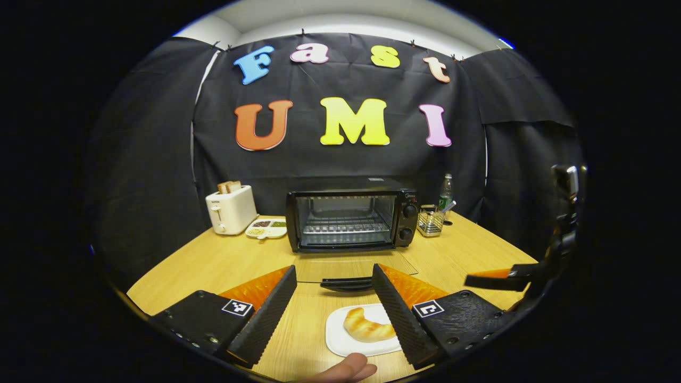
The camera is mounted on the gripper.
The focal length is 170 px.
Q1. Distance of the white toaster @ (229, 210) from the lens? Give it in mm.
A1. Looks like 472 mm.

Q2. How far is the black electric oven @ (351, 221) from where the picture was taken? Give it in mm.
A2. Roughly 544 mm.

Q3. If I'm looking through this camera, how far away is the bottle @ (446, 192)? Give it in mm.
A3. About 568 mm from the camera.

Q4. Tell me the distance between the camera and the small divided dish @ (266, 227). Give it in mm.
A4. Estimated at 542 mm.

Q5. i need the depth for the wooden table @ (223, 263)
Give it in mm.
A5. 337 mm or so.

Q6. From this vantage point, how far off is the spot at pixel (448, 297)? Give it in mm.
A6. Around 65 mm.

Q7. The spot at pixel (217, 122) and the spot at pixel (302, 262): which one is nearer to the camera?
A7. The spot at pixel (302, 262), I think.

